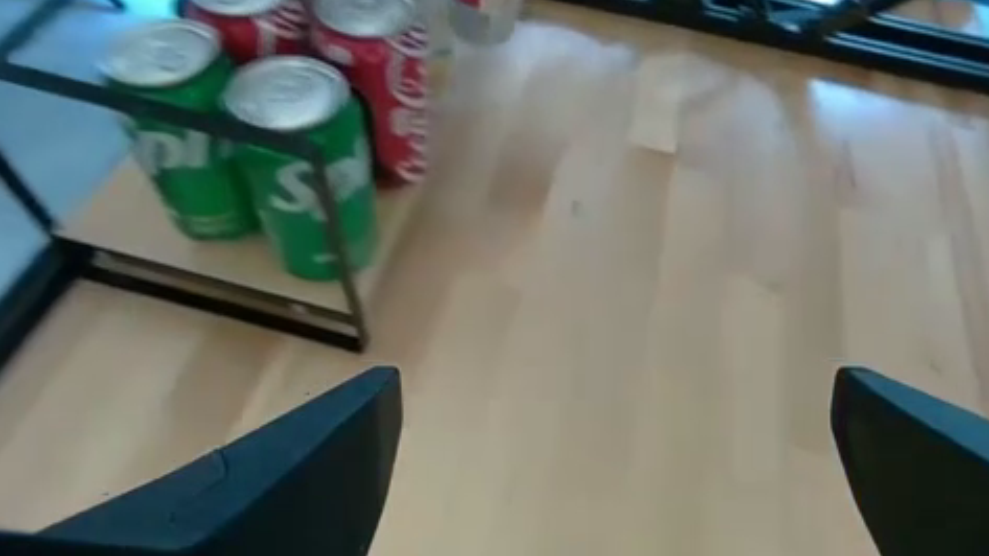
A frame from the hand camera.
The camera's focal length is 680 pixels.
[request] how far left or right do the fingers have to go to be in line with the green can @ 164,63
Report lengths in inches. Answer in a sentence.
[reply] Laterally, the green can @ 164,63 lies away from the gripper tips by 7.9 in to the left.
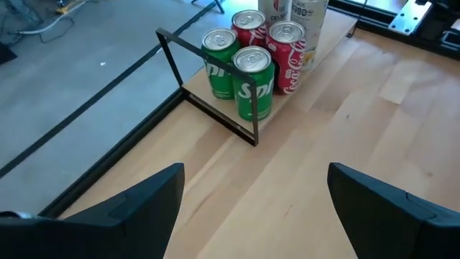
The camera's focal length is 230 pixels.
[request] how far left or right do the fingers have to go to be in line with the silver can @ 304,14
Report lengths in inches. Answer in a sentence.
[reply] Laterally, the silver can @ 304,14 lies away from the gripper tips by 4.1 in to the right.
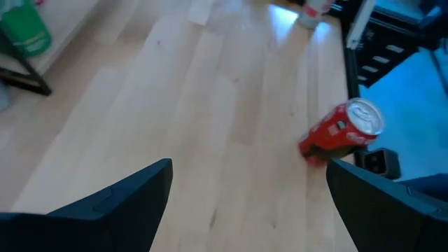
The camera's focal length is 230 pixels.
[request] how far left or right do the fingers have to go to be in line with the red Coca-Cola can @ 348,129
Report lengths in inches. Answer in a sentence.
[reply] Laterally, the red Coca-Cola can @ 348,129 lies away from the gripper tips by 5.7 in to the right.
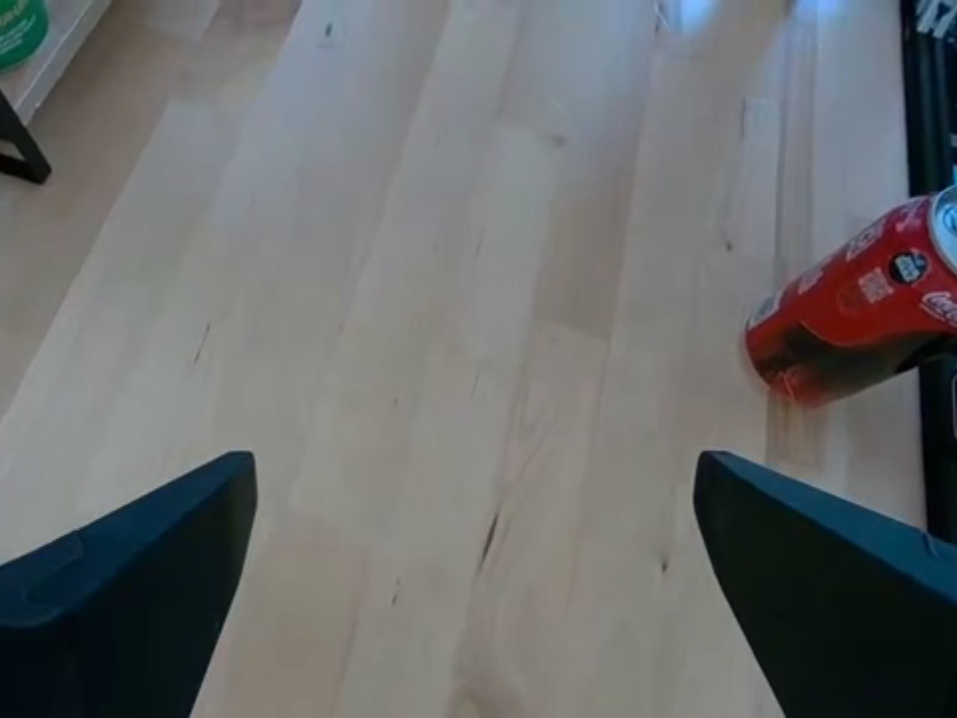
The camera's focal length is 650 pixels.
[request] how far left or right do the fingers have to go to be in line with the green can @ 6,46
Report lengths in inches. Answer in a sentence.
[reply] Laterally, the green can @ 6,46 lies away from the gripper tips by 7.8 in to the left.
